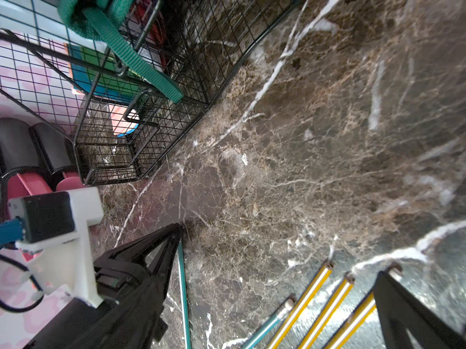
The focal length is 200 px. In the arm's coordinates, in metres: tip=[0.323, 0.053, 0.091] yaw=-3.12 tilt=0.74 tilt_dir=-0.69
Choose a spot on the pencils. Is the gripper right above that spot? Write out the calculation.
Pencils: at (307, 298)
Spot straight below the gripper: (320, 241)
Error right in the picture ≈ -0.011 m
Error up in the picture ≈ -0.047 m
Picture right, in the arm's axes = (cos(yaw), sin(yaw)) = (cos(-3.12), sin(-3.12)) = (-1.000, -0.022)
Picture up, in the arm's axes = (-sin(yaw), cos(yaw)) = (0.022, -1.000)
Move = error right × picture right + error up × picture up = -0.011 × (-1.000, -0.022) + (-0.047) × (0.022, -1.000) = (0.010, 0.047) m
Target = tip + move = (0.323, 0.053) + (0.010, 0.047) = (0.333, 0.100) m
Distance to move = √(0.010² + 0.047²) = 0.048 m
Lined up (within 0.02 m)? 0.048 ≥ 0.02, so no
